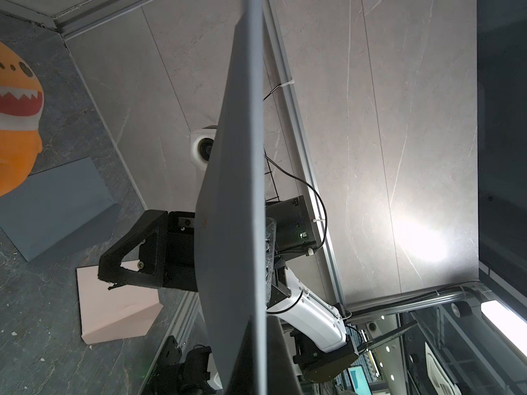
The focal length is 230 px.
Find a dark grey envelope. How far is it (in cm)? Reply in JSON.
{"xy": [57, 216], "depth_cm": 42.2}
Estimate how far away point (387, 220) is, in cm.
72.2
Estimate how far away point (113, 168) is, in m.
0.593
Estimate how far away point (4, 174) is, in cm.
32.7
